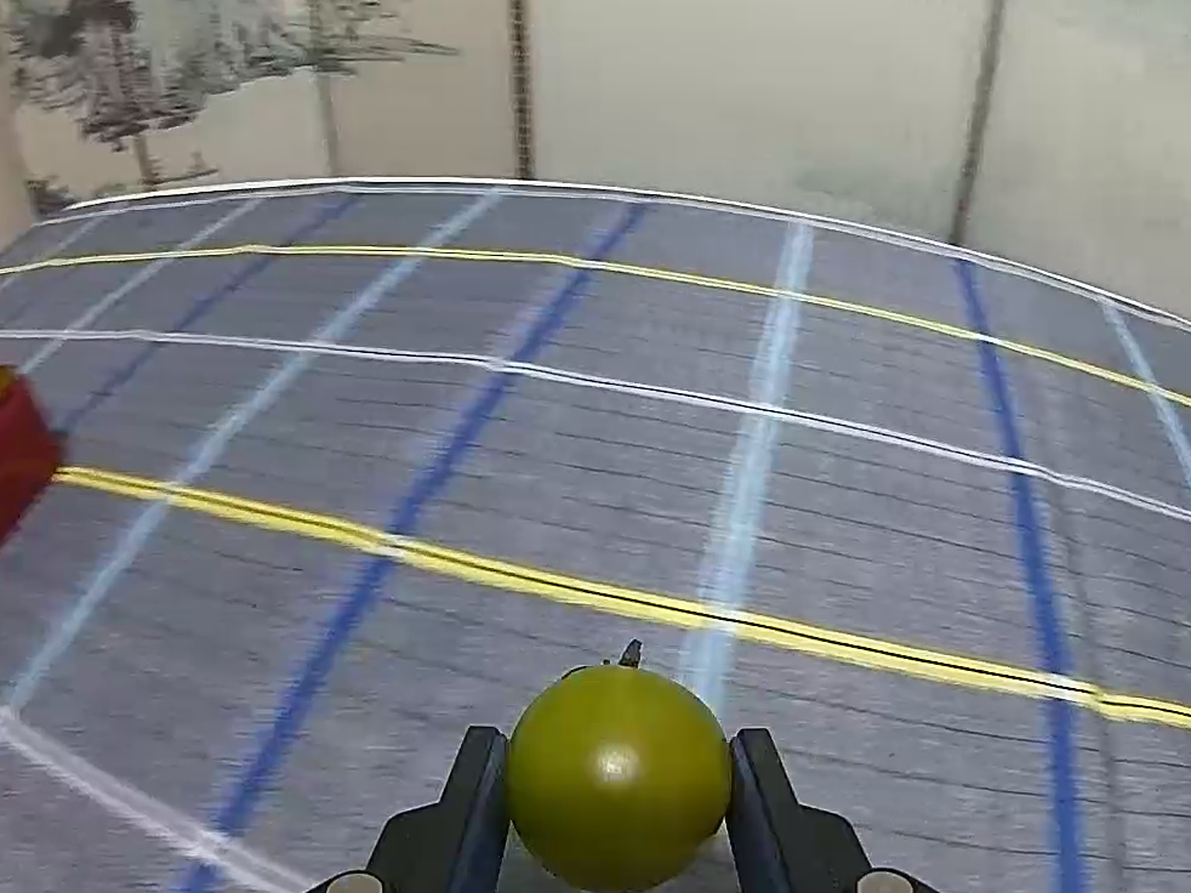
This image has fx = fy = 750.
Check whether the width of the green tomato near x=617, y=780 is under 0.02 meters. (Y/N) N
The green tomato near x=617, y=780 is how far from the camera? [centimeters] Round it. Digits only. 10
